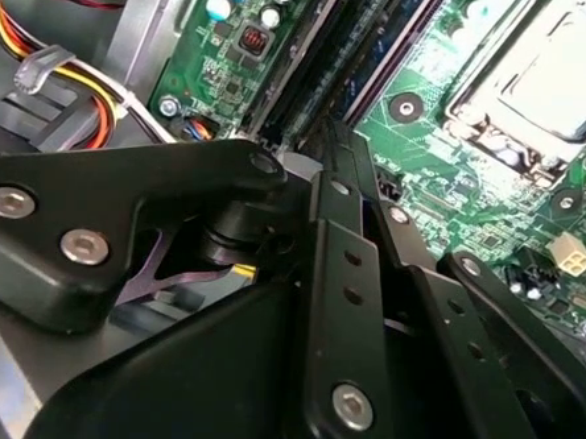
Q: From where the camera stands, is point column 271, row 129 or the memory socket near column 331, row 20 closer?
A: The memory socket near column 331, row 20, I think.
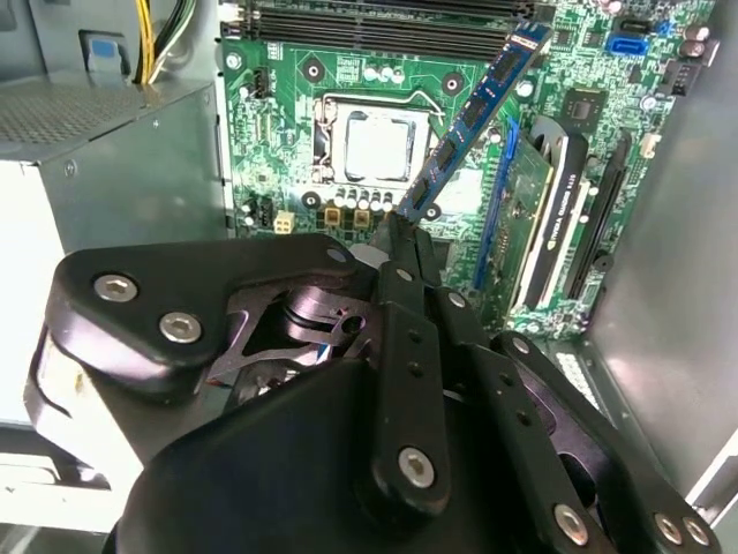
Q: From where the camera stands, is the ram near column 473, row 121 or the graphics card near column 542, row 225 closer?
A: The ram, I think.
